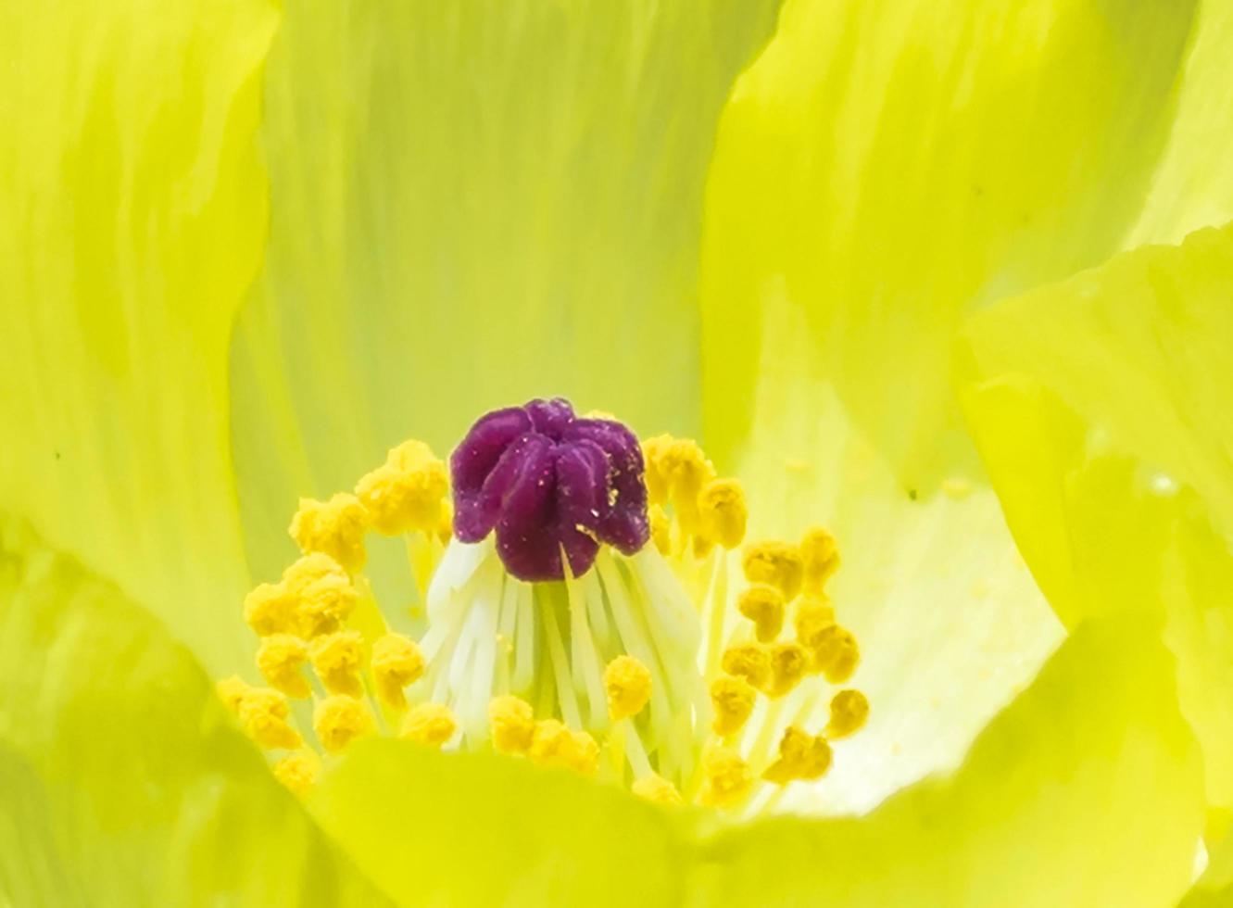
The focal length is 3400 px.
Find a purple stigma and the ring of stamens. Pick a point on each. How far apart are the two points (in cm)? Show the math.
Purple stigma: at (548, 488), depth ≈ 10.2 cm
Ring of stamens: at (563, 648), depth ≈ 10.4 cm
Gap across the image ≈ 0.5 cm
Depth gap = 10.4 − 10.2 = 0.2 cm
Straight-line distance = √(gap across the image² + depth gap²) = √(0.5² + 0.2²) = 0.5 cm
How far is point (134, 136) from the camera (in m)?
0.104
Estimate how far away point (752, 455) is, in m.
0.112
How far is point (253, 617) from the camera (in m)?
0.104
